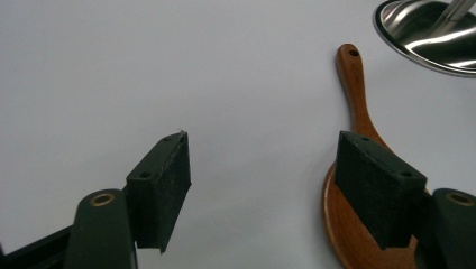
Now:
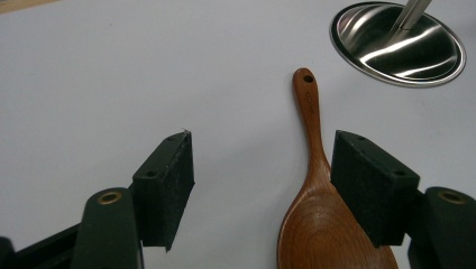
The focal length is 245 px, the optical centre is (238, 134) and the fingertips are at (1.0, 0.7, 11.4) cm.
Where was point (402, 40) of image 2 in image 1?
[449, 31]
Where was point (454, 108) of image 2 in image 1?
out of view
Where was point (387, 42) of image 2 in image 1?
[434, 31]
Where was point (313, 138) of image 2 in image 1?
[359, 103]
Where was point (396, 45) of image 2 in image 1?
[443, 35]
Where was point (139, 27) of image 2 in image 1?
out of view
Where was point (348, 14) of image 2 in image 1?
[393, 4]
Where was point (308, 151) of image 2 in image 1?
[352, 116]
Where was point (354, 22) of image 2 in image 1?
[399, 11]
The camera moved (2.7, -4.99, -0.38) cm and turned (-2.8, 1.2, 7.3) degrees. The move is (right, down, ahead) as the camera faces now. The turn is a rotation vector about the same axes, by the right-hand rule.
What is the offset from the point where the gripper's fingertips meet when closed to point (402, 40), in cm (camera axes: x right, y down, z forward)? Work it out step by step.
Same point in image 1: (449, 31)
Lens distortion: small
With the camera's turn undone = (449, 31) rotated by (2.8, -1.2, -7.3) degrees = (430, -8)
Disparity in y = -8 - 40 = -48 px
Pixels from centre = -8 - 134 = -142 px
Depth = (focal length * move down - pixels from centre * move ahead) / disparity = (245 * (-4.99) - (-142) * (-0.38)) / (-48) = (-1222.55 - 53.96) / (-48) = -1276.51 / (-48) = 26.6 cm
Right of the camera ~ 18.1 cm
Down from the camera ~ -10.3 cm
From the fingertips = (right, down, depth) - fingertips = (18.1, -10.3, 26.6) - (1.0, 0.7, 11.4) = (17.1, -11.0, 15.2) cm
Between the fingers? no
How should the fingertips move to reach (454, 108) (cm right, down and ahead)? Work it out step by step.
Same point in image 1: out of view, so can't triangulate
Estimated depth ~ 23.0 cm
Right of the camera ~ 20.5 cm
Down from the camera ~ -2.5 cm
From the fingertips = (right, down, depth) - fingertips = (20.5, -2.5, 23.0) - (1.0, 0.7, 11.4) = (19.5, -3.2, 11.6) cm
Between the fingers? no
